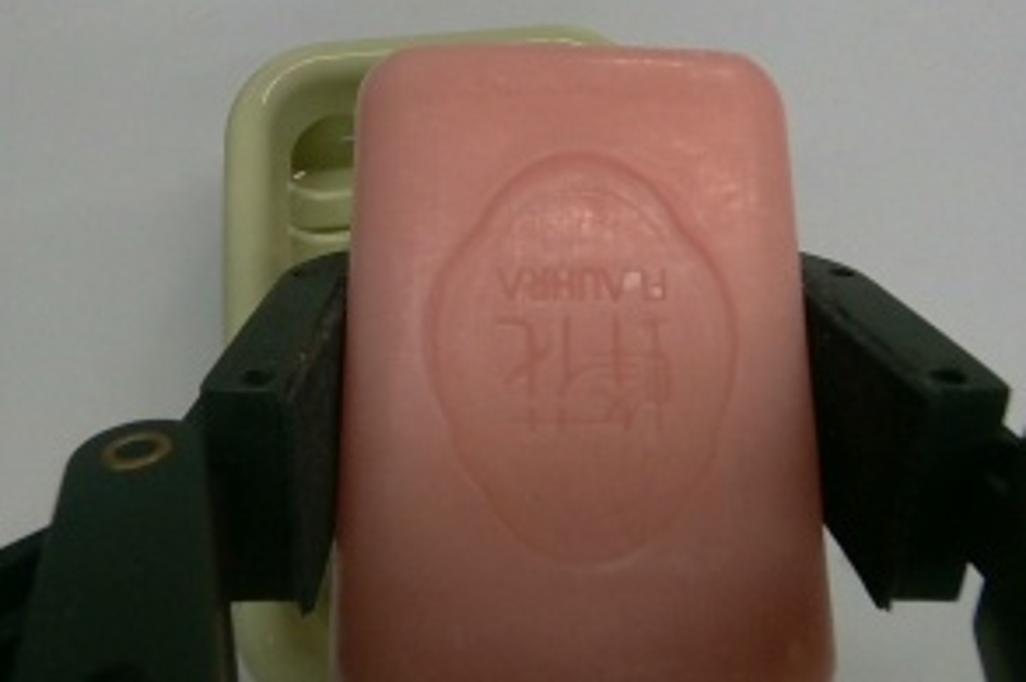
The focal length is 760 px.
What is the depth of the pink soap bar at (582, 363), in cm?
8.2
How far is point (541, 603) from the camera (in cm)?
7.4
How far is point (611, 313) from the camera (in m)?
0.080
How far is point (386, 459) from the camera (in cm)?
7.7
